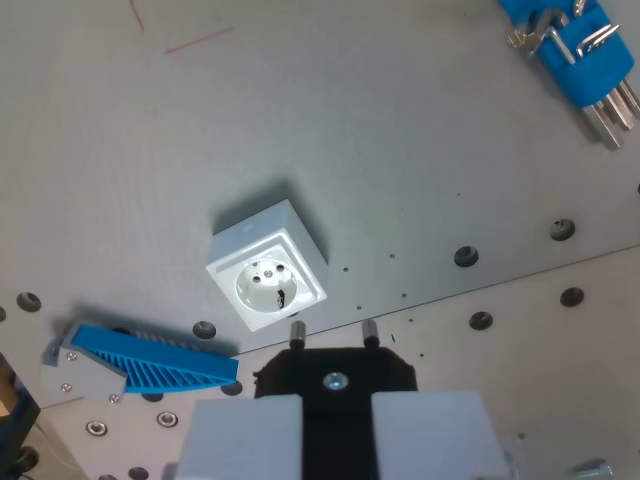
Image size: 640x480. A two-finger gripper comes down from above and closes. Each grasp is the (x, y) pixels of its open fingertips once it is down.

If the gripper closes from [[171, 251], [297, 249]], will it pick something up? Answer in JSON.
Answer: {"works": false, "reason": "finger_hits_object"}

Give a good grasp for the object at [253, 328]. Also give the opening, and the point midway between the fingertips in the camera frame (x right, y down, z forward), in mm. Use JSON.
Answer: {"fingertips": [[199, 257], [323, 239]], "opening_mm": 89, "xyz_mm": [-47, 3, 420]}

